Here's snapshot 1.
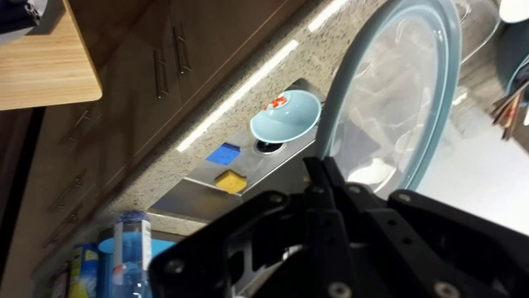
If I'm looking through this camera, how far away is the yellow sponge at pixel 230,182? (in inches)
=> ~40.2 inches
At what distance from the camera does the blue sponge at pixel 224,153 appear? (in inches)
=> ~35.6 inches
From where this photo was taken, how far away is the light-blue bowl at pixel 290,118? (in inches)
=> ~32.6 inches
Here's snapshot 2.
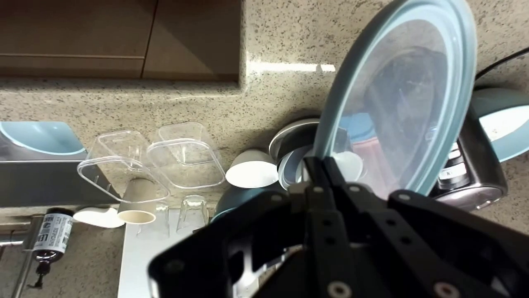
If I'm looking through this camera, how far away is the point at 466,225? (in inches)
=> ~4.1 inches
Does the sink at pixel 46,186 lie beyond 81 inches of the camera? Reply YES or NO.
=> NO
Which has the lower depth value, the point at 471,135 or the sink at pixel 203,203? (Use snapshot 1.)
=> the point at 471,135
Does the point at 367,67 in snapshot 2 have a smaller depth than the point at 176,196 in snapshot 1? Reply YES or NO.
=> YES
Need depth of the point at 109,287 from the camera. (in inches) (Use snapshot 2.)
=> ~35.3 inches
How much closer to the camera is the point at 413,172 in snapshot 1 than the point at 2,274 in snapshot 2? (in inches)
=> 24.8 inches
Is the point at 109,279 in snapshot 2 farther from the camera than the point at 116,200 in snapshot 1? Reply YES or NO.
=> YES
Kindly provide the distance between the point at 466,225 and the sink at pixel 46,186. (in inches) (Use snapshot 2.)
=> ~42.9 inches
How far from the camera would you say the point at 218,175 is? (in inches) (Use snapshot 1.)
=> ~39.5 inches
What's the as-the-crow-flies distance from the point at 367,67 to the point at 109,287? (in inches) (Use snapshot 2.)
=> ~39.7 inches
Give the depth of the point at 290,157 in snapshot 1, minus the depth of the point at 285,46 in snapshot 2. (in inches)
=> 22.2 inches
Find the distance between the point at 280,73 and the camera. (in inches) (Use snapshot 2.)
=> ~20.5 inches
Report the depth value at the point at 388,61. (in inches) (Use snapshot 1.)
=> ~7.2 inches
